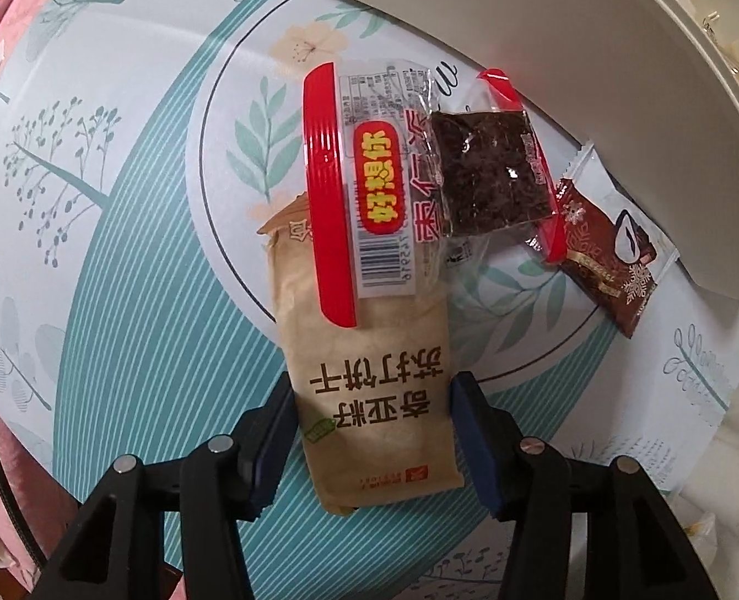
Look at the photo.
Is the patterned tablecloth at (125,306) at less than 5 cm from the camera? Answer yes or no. No
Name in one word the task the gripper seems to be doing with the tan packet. grasping
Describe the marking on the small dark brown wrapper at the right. white snowflakes
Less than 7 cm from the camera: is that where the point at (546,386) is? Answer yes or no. No
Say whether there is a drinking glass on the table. No, there isn't one.
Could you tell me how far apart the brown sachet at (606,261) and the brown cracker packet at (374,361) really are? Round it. About 9 cm
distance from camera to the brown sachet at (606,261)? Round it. About 10 cm
